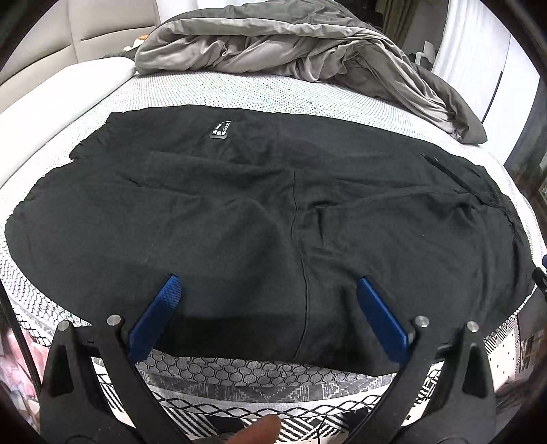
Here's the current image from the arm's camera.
Estimate depth: the black pants at (260, 212). Measure in m. Digits only. 0.197
what depth is pixel (326, 167) at
Measure in m. Digits only. 0.277
Camera-to-pixel (251, 310) range, in m? Digits only. 0.137
distance from camera to pixel (143, 81), in m? Digits only. 0.532
Estimate the distance from the camera to pixel (336, 71). Measure in m. Digits only. 0.606
Range to pixel (187, 248), in m? Digits only. 0.165
As seen in the photo, which lies farther from the camera: pixel (167, 340) or pixel (221, 46)? pixel (221, 46)
